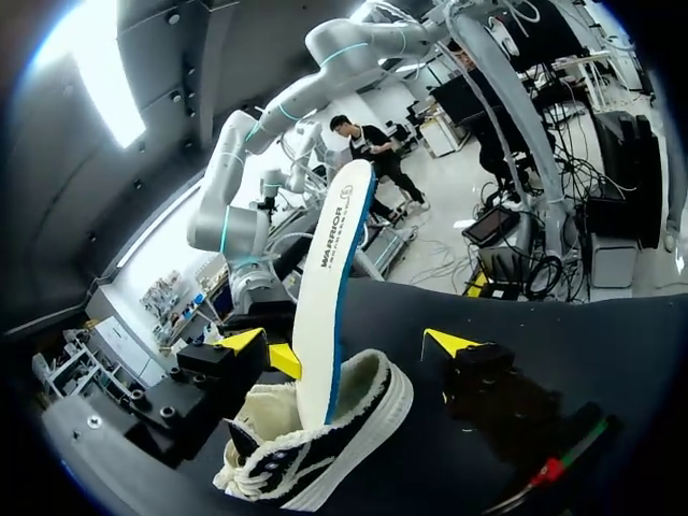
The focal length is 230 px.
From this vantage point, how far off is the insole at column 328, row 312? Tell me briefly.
15.0 cm or so.
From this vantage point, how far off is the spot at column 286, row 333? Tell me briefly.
25.9 cm or so.
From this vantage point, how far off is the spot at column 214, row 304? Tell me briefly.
366.5 cm or so.
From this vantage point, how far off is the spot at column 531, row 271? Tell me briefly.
76.5 cm or so.
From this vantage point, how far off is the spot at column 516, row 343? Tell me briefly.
14.8 cm or so.
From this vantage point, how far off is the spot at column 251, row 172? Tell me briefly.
427.6 cm or so.
